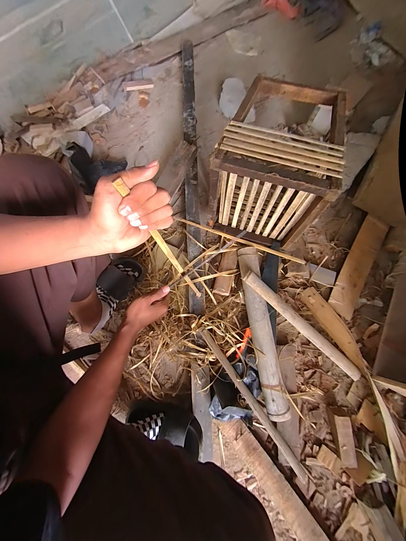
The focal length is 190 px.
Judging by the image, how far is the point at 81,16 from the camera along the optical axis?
909mm

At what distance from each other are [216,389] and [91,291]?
1.453 feet

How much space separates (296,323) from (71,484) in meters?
0.602

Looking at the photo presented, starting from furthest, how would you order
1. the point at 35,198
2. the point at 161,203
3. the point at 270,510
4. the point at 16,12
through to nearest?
the point at 16,12 > the point at 270,510 > the point at 35,198 > the point at 161,203

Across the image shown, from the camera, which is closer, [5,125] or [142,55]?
[5,125]

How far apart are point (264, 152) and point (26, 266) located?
0.506m

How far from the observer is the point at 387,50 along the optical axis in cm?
101.2

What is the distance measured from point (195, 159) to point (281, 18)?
119.2 cm

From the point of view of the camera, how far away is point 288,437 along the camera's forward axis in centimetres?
55.7

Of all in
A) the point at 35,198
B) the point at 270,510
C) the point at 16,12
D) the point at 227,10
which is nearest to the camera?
the point at 35,198

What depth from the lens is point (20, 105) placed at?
2.867ft

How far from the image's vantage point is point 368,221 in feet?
2.451

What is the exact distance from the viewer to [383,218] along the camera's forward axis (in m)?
0.746

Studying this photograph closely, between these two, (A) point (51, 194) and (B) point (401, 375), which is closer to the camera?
(A) point (51, 194)

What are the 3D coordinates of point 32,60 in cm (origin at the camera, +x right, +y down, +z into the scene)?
(-76.3, -94.2, 85.8)

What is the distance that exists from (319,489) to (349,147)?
1.196 metres

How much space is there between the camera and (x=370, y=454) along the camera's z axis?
0.549 meters

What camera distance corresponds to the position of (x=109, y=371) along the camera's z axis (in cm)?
35.5

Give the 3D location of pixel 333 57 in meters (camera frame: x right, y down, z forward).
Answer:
(0.693, -1.134, 1.020)

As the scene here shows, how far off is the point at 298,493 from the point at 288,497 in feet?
0.136

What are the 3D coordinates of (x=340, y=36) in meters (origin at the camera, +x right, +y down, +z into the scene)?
(0.772, -1.318, 1.081)

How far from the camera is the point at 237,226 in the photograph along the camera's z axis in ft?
2.333
